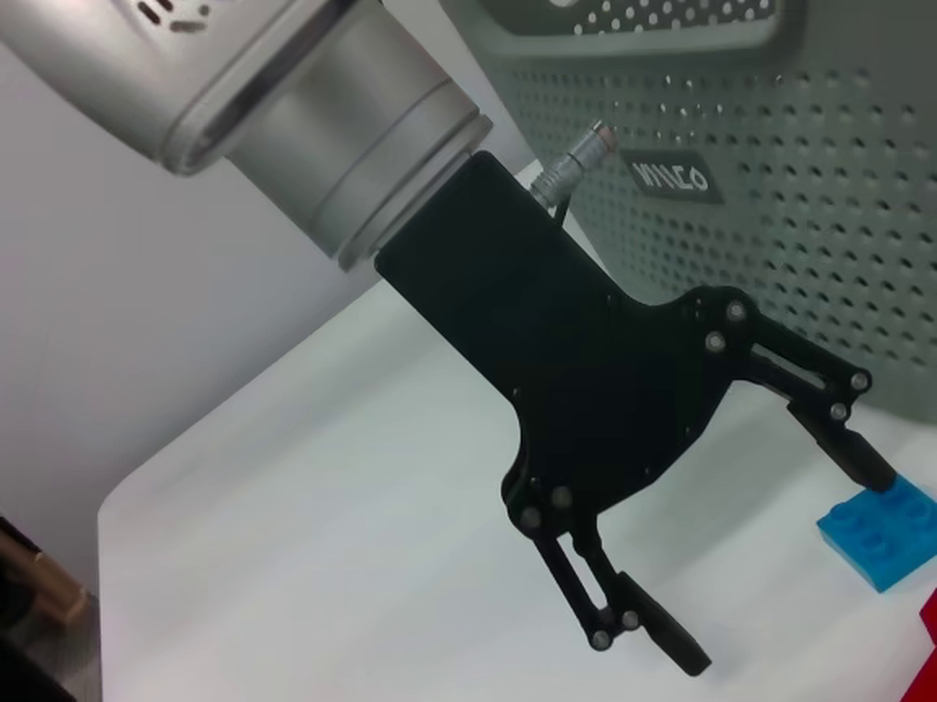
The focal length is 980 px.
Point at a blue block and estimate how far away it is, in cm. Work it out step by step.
Pixel: (895, 532)
Opposite edges: (846, 558), (931, 499)
Size in the image = sqrt((931 - 846)^2 + (558 - 499)^2) = 103 px
Physical size: about 3.2 cm
Depth = focal length * physical size / size in the image = 980 * 3.2 / 103 = 30.4 cm
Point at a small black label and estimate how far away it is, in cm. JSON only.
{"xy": [662, 174], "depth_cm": 35.2}
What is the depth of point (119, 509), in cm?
67.0
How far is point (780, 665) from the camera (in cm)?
30.2
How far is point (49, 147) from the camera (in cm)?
64.8
